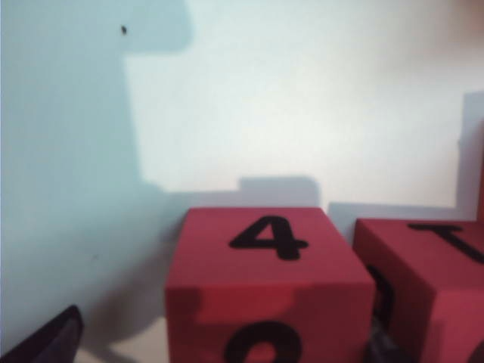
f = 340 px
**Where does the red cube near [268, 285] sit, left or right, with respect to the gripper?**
Right

